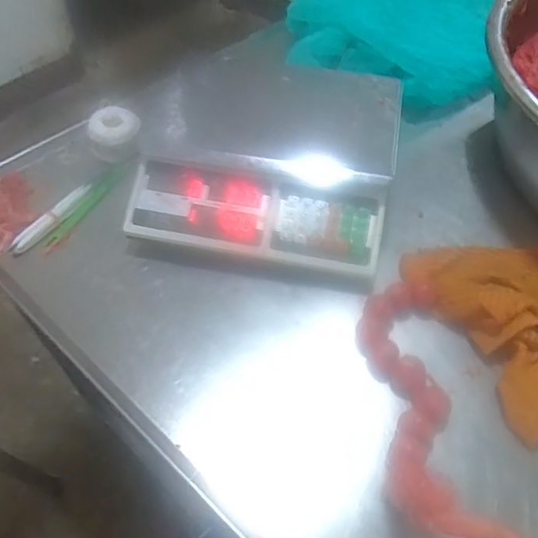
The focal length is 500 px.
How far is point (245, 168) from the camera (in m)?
0.65
